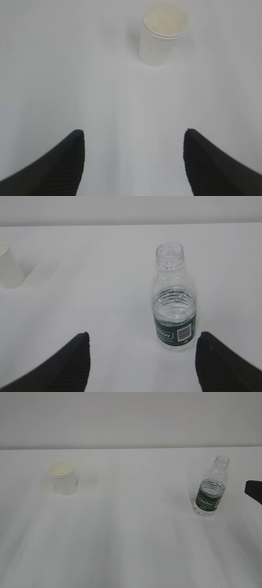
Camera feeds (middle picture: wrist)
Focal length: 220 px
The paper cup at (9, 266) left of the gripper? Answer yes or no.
Yes.
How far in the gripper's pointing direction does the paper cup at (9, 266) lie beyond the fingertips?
Roughly 0.342 m.
